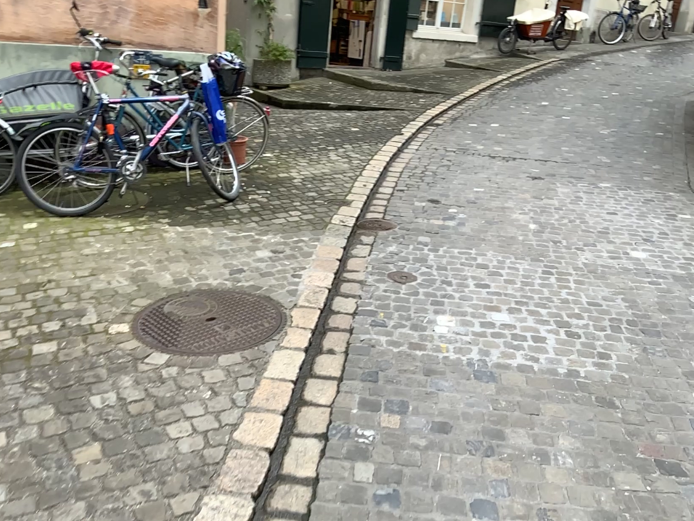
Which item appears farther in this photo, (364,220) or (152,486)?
(364,220)

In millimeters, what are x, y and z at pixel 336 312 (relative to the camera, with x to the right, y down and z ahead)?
(-58, 270, 3490)

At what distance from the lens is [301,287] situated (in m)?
3.66

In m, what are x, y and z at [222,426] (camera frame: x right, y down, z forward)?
(-0.46, 0.61, 2.45)

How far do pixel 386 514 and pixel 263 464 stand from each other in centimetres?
45

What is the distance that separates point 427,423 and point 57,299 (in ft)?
6.59

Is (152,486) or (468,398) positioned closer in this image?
(152,486)

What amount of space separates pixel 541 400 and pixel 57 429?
1.89m

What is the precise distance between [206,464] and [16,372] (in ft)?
3.46

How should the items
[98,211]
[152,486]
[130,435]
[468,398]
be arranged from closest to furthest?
[152,486] → [130,435] → [468,398] → [98,211]

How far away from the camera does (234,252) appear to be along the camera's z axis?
4.12 metres

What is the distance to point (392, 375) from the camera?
2.94 metres

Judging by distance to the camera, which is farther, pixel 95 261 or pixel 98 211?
pixel 98 211

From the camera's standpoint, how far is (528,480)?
233 centimetres

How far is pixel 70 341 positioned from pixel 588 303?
2705 mm

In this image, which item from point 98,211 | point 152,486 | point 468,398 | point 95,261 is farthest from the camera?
point 98,211

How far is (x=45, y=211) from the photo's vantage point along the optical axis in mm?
4704

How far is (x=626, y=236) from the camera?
489cm

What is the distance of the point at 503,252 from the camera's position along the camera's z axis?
4467 millimetres

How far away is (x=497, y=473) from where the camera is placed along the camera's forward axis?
7.72ft

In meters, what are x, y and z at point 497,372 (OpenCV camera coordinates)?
(0.67, 0.50, 3.01)

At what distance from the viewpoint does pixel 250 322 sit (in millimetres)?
3248

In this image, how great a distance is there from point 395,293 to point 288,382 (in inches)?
46.2
